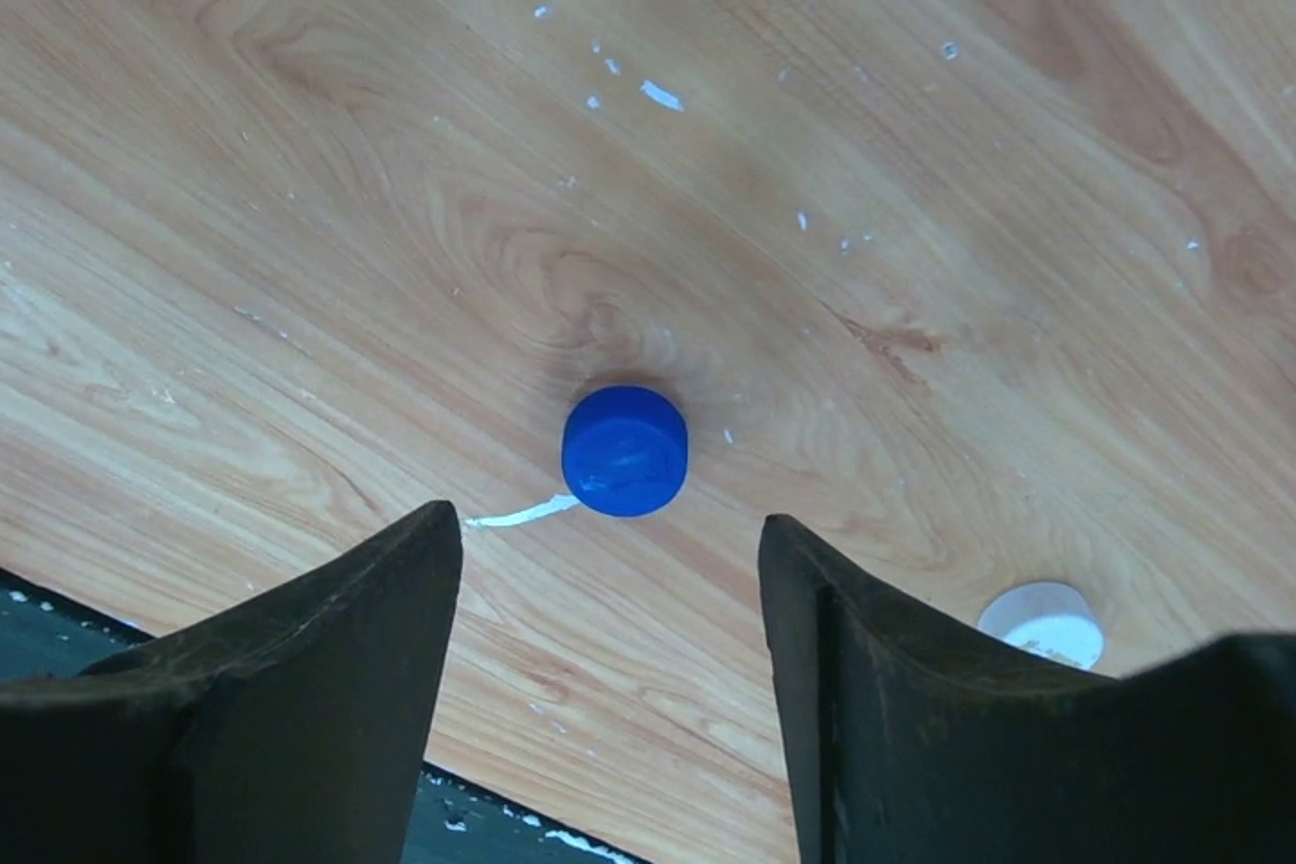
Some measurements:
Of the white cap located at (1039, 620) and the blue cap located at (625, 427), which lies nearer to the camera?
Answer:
The blue cap.
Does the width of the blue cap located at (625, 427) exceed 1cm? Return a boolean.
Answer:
True
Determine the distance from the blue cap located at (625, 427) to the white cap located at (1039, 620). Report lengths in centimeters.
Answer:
12.3cm.
